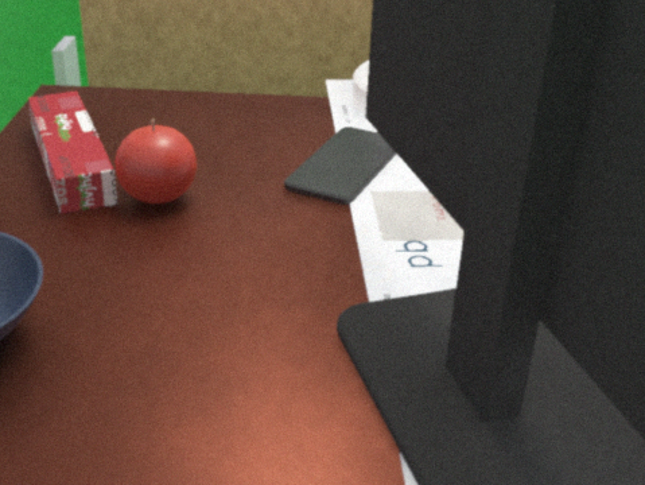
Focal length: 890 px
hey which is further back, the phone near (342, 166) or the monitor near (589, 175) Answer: the phone
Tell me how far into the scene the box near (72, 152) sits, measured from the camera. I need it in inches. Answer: 31.1 inches
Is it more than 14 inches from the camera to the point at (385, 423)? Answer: yes
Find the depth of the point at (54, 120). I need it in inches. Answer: 33.4 inches
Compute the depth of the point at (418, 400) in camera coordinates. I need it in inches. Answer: 22.4 inches
